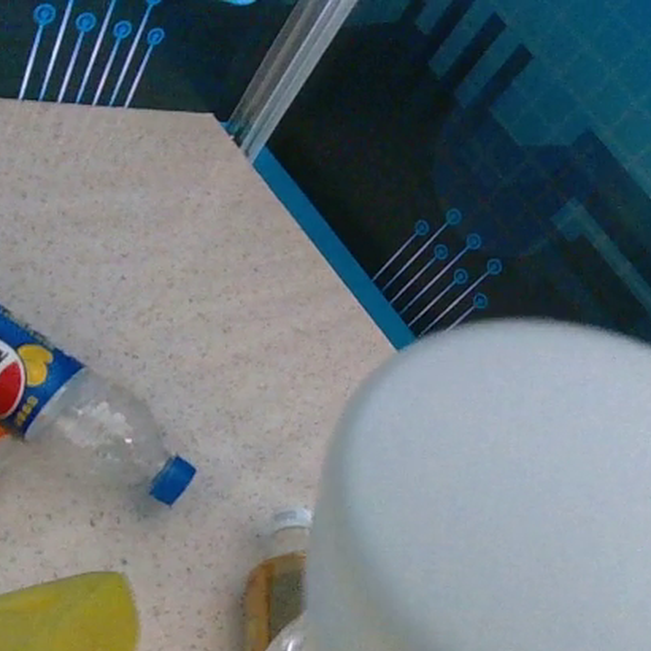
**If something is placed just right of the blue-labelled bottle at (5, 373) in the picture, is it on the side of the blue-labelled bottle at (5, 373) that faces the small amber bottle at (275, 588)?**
yes

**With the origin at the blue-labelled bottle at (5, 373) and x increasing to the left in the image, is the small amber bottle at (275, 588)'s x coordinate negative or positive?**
negative

